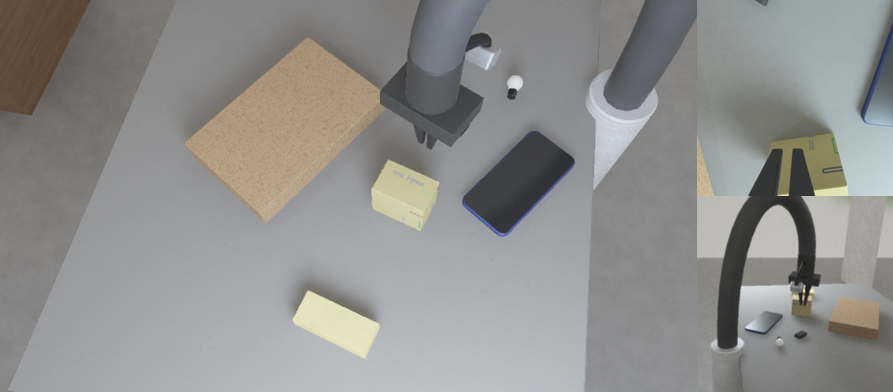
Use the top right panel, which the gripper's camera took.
I need to move sideways to line up with the box located at 817,163, and the move is 2 cm to the right.
Relative to where the jaws point in the wrist view, the box located at 817,163 is 4 cm down.
Only counting the approach direction, the box located at 817,163 is forward of the fingertip plane by 2 cm.
